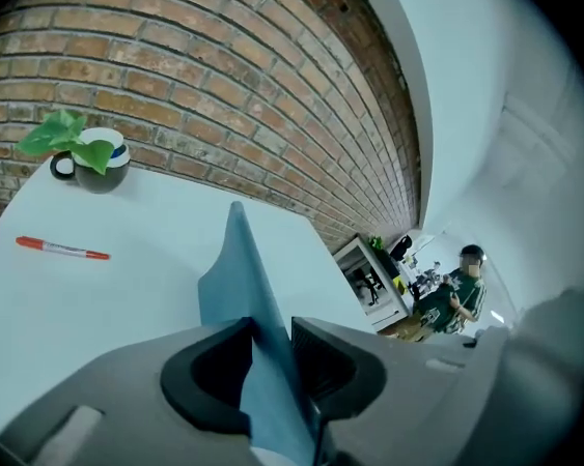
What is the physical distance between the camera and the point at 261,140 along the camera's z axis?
43.9cm

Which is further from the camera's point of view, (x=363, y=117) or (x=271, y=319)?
(x=363, y=117)

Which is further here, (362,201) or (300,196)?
(362,201)

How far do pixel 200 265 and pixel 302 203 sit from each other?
60.9 cm

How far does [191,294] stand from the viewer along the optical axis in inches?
6.79

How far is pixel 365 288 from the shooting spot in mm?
2707

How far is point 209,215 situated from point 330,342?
30.7cm

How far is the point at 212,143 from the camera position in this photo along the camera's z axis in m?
0.38

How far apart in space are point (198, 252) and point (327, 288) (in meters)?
0.33

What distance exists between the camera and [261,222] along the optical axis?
0.41 meters

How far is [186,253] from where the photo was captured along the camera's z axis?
20.6cm

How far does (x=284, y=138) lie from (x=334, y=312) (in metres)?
0.53

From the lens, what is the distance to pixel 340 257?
59.08 inches

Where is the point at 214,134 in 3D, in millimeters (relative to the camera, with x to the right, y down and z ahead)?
(-205, -276, 360)

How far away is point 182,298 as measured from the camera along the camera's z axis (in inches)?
6.30

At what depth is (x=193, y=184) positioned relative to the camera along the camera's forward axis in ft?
1.06

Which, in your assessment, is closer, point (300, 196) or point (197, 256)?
point (197, 256)

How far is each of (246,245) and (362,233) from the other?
151.2 cm

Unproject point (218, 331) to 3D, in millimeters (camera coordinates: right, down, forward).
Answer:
(-41, 57, 74)

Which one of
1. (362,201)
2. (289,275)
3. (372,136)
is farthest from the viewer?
(362,201)

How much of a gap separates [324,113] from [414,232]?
114.54 inches

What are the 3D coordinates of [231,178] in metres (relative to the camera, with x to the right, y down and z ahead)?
(-0.199, -0.187, 0.491)

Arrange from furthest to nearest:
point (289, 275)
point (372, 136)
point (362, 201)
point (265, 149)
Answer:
point (362, 201)
point (372, 136)
point (265, 149)
point (289, 275)
